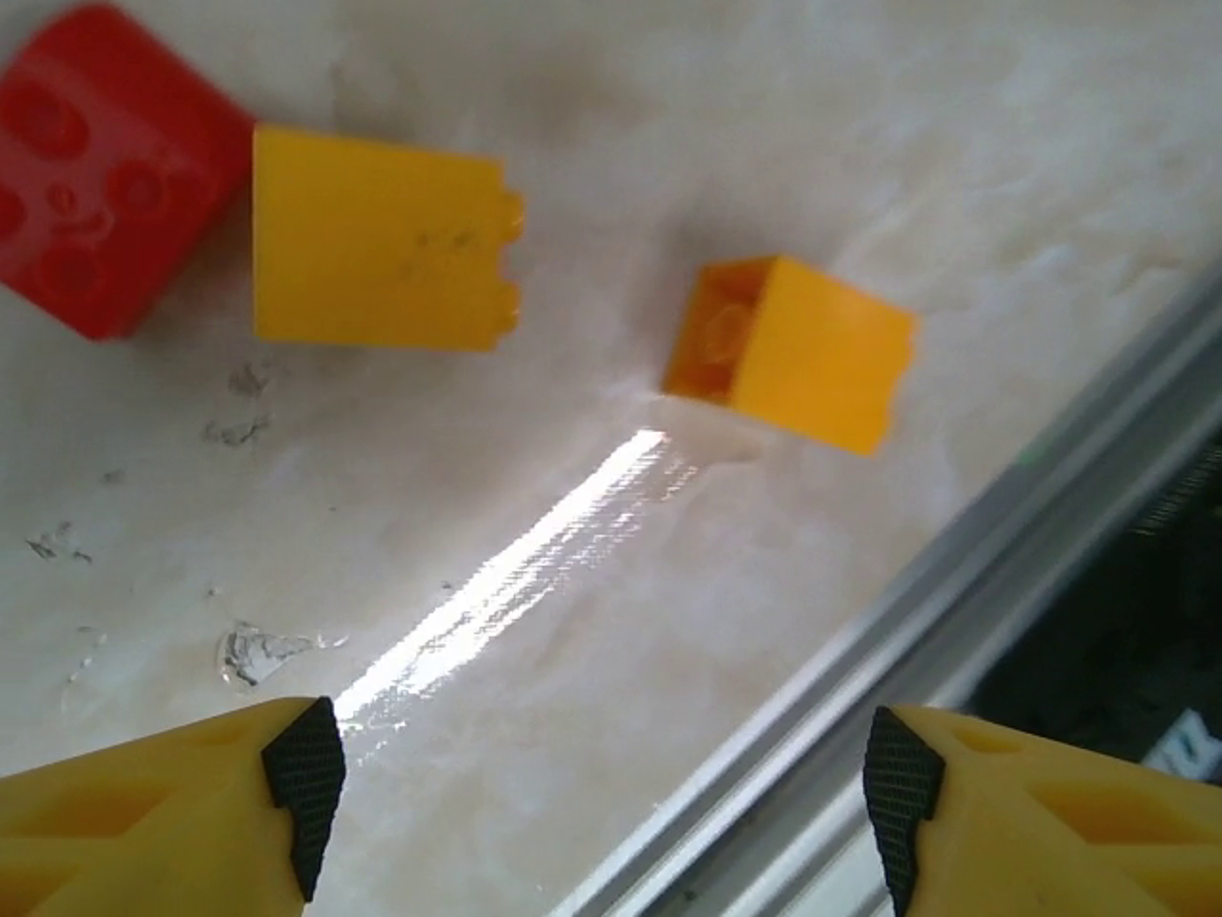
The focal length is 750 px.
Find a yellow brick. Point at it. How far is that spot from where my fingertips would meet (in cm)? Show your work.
Where the fingertips would meet: pixel (604, 739), depth: about 9.4 cm
Yellow brick: pixel (379, 237), depth: about 12.0 cm
Ahead = object depth - fingertip depth = 12.0 - 9.4 = 2.6 cm
Right of the fingertips: about -3.6 cm
Down from the fingertips: about -7.0 cm
Distance = sqrt(ahead^2 + right^2 + down^2) = sqrt(2.6^2 + (-3.6)^2 + (-7.0)^2) = 8.3 cm
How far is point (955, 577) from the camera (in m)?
0.220
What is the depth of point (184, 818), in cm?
6.3
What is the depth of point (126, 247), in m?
0.119
